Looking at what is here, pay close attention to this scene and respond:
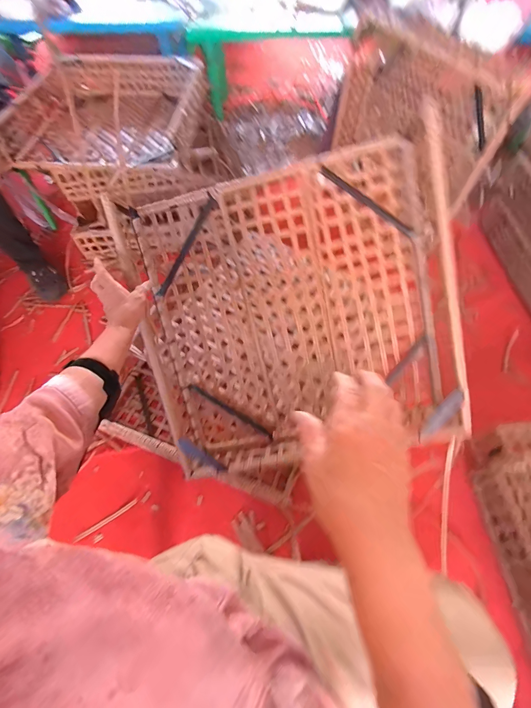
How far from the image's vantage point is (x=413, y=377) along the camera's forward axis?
0.770 meters

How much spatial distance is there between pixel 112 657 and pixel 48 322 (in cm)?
128.0

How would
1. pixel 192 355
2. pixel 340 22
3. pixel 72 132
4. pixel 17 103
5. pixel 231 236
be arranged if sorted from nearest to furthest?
pixel 231 236 < pixel 192 355 < pixel 17 103 < pixel 72 132 < pixel 340 22

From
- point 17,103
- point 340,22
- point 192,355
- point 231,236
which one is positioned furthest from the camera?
point 340,22

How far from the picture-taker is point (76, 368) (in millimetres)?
452

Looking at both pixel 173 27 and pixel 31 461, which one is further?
pixel 173 27

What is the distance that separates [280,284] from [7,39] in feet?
5.774

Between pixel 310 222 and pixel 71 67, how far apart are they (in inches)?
53.94

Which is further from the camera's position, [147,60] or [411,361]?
[147,60]

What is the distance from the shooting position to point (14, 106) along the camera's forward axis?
3.490ft

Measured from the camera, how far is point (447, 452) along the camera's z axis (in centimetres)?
75.9

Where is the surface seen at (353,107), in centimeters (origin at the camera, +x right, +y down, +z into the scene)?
(37.1, -103.6, 130.8)

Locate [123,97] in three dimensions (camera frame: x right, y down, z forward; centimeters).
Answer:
(-60.8, -109.7, 133.3)

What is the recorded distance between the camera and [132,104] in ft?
4.476

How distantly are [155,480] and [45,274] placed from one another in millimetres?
888

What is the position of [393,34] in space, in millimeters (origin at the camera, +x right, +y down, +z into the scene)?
(461, -1156, 1123)

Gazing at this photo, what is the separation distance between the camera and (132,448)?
96.1 centimetres

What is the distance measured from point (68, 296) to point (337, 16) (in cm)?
179.2

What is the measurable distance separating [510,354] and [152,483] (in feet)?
4.333

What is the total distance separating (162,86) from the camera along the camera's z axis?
143.0cm

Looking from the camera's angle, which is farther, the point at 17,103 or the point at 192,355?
the point at 17,103

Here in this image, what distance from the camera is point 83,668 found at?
0.178 m

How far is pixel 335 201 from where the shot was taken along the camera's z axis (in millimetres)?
700
